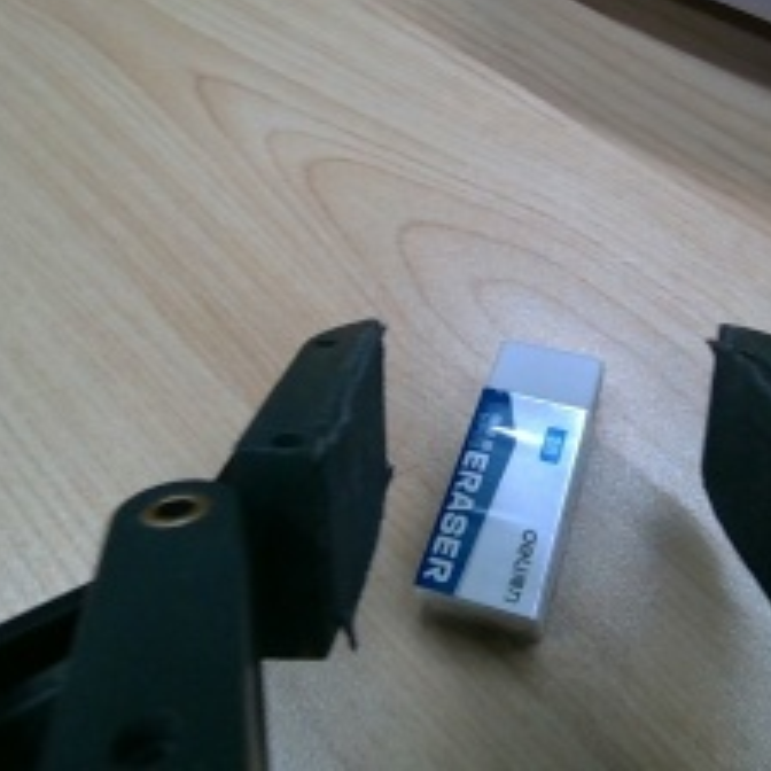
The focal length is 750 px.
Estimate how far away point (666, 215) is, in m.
0.15
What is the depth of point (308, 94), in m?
0.18
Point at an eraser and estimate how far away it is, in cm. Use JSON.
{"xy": [497, 538], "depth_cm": 10.3}
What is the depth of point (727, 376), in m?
0.09
